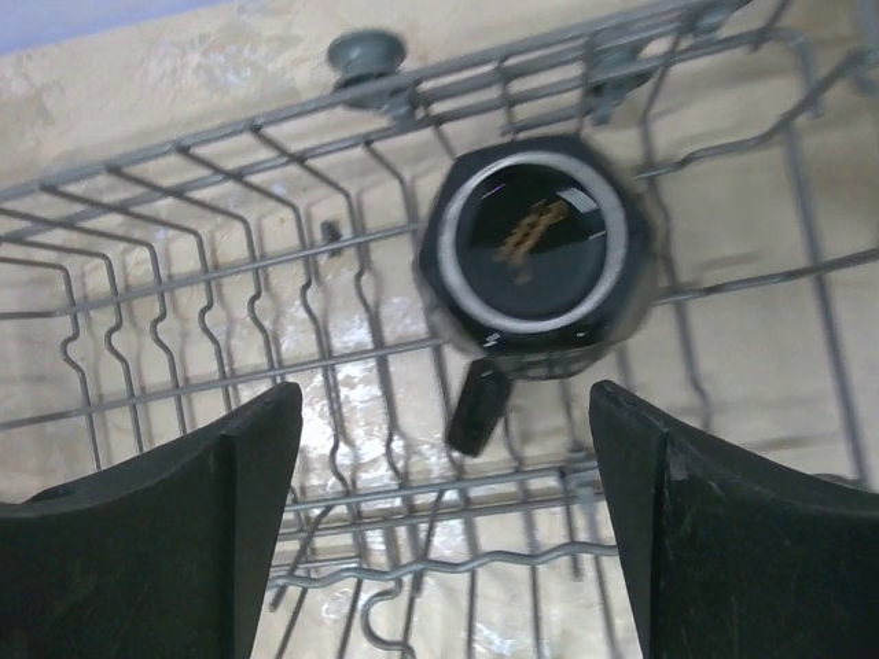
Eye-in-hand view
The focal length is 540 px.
the black mug less than 3.2 cm from the end effector fingertips
=> No
